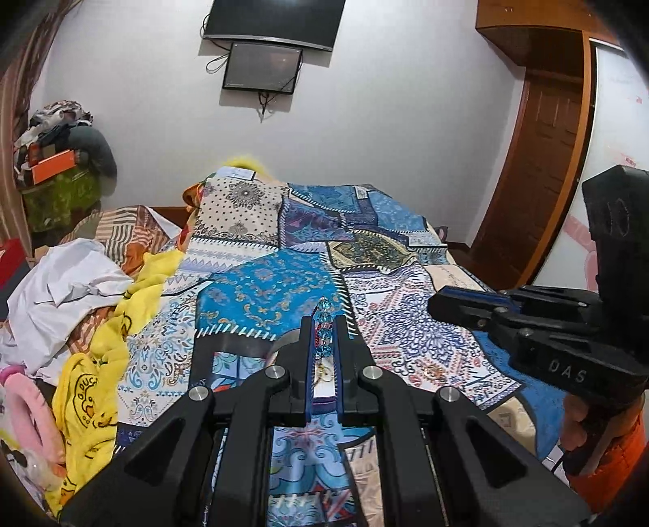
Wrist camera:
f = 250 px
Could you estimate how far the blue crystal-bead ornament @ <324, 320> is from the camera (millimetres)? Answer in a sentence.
By my estimate, the blue crystal-bead ornament @ <324, 320> is 344mm from the camera.

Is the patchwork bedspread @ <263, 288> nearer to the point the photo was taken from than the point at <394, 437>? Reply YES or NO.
NO

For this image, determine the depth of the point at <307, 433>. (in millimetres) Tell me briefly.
From the lens, the point at <307, 433> is about 202mm away.

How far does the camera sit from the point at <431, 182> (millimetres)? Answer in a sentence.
In camera coordinates, the point at <431, 182> has a depth of 1754mm.

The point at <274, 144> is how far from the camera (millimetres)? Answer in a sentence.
In camera coordinates, the point at <274, 144> has a depth of 1343mm.

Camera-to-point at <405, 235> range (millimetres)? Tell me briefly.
The camera depth at the point at <405, 235> is 752mm.

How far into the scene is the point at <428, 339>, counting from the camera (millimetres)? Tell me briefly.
Measured from the camera, the point at <428, 339> is 287mm away.

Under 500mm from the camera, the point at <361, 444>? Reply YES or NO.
YES

